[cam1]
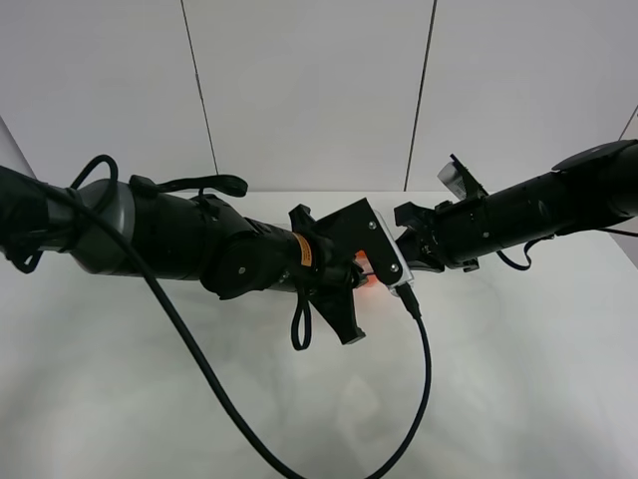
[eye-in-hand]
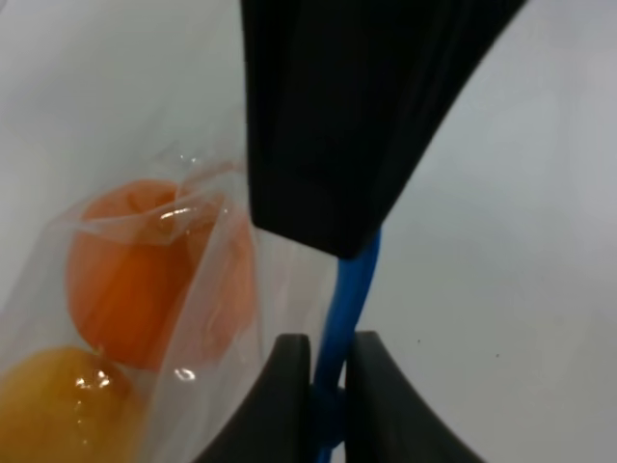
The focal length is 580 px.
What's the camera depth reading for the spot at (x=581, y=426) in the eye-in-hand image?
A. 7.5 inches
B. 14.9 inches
A
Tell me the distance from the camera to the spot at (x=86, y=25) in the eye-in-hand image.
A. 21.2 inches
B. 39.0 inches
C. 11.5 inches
C
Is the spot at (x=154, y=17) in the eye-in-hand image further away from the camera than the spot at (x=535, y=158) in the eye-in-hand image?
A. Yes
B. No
A
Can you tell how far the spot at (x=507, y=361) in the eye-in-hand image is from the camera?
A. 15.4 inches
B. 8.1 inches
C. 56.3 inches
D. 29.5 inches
B
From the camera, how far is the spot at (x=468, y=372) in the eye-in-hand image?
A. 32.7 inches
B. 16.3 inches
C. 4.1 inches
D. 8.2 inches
D
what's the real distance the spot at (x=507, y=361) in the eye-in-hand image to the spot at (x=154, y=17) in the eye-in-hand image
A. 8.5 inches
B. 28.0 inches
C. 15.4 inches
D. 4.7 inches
A
